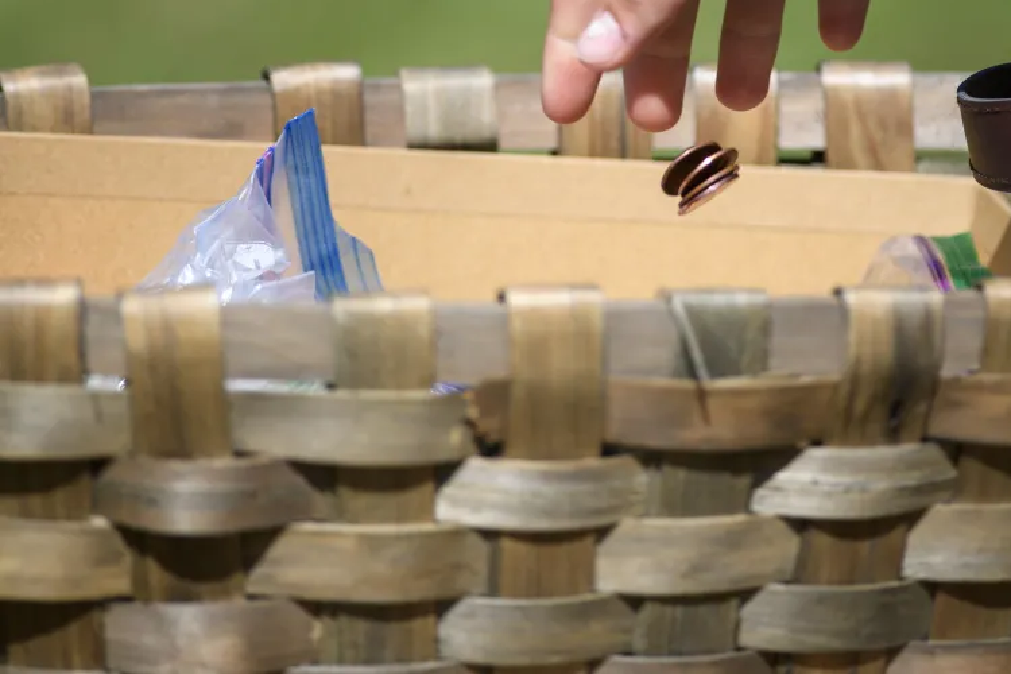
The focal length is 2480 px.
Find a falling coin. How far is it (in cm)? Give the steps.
Location: (700, 174)
Edges: (670, 194), (736, 150)
Span in pixels = sqrt((736 - 670)**2 + (194 - 150)**2) = 79 px
Physical span ~ 1.9 cm
Distance from the camera = focal length * physical span / span in pixels = 2480 * 1.9 / 79 = 59.6 cm
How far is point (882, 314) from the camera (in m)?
0.50
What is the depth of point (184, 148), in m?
0.66
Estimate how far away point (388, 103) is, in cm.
69.2
